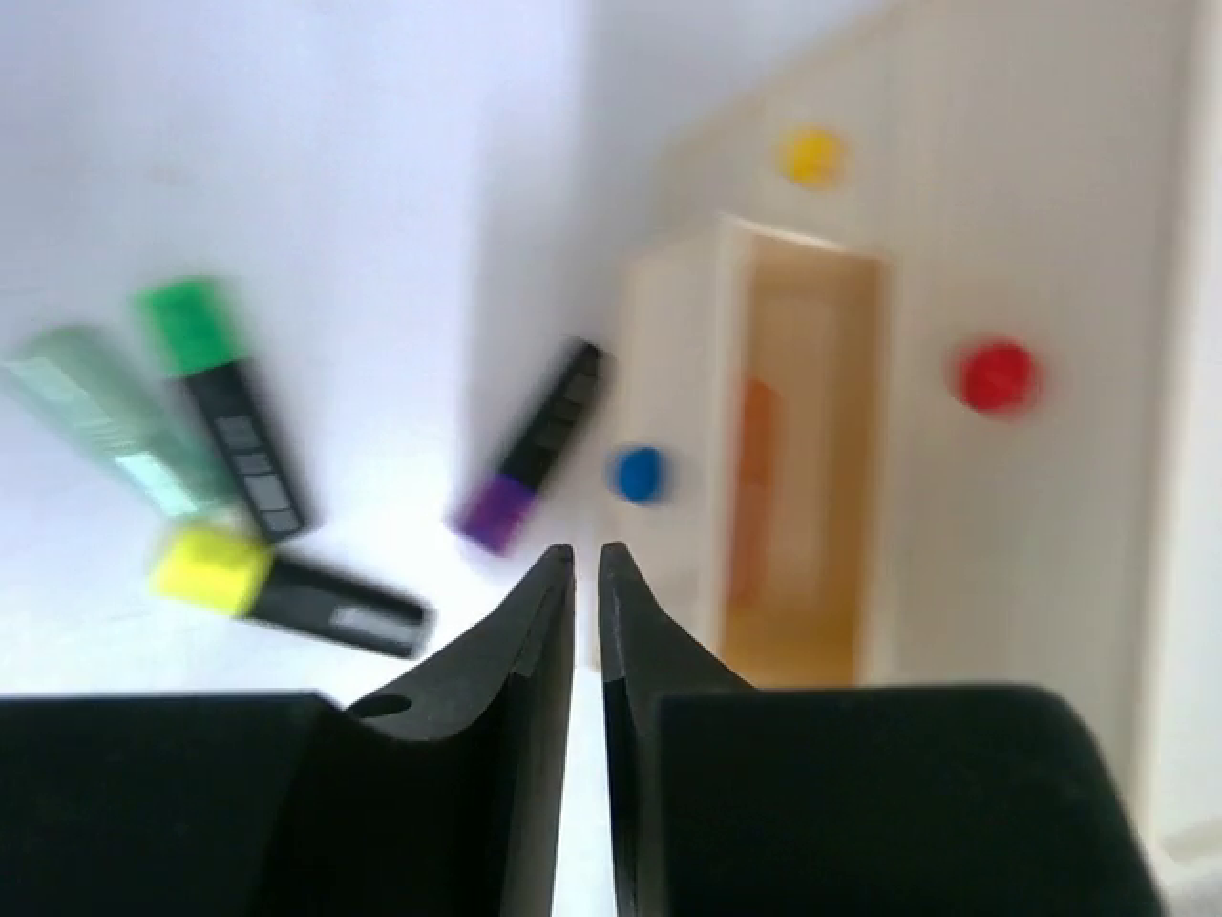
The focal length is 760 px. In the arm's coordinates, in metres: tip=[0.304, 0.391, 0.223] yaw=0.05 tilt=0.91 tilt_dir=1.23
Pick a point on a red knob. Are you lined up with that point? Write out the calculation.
Red knob: pixel (999, 373)
Spot straight below the gripper: (405, 487)
Gap right in the image ~ 0.105 m
Gap up in the image ~ 0.039 m
Image right, in the arm's axes = (cos(yaw), sin(yaw)) = (cos(0.05), sin(0.05)) = (0.999, 0.050)
Image up, in the arm's axes = (-sin(yaw), cos(yaw)) = (-0.050, 0.999)
Move = gap right * image right + gap up * image up = 0.105 * (0.999, 0.050) + 0.039 * (-0.050, 0.999) = (0.103, 0.044) m
Target = tip + move = (0.304, 0.391) + (0.103, 0.044) = (0.407, 0.435) m
Length of the move = sqrt(0.103**2 + 0.044**2) = 0.112 m
Lined up (within 0.02 m)? 0.112 >= 0.02, so no
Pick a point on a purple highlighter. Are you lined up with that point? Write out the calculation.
Purple highlighter: pixel (489, 520)
Spot straight below the gripper: (405, 487)
Gap right in the image ~ 0.032 m
Gap up in the image ~ -0.015 m
Image right, in the arm's axes = (cos(yaw), sin(yaw)) = (cos(0.05), sin(0.05)) = (0.999, 0.050)
Image up, in the arm's axes = (-sin(yaw), cos(yaw)) = (-0.050, 0.999)
Move = gap right * image right + gap up * image up = 0.032 * (0.999, 0.050) + (-0.015) * (-0.050, 0.999) = (0.033, -0.013) m
Target = tip + move = (0.304, 0.391) + (0.033, -0.013) = (0.337, 0.378) m
Length of the move = sqrt(0.033**2 + (-0.013)**2) = 0.035 m
Lined up (within 0.02 m)? 0.035 >= 0.02, so no
